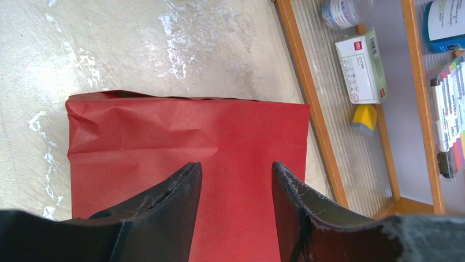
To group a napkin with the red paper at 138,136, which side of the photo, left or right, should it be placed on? left
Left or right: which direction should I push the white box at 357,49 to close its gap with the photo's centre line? left
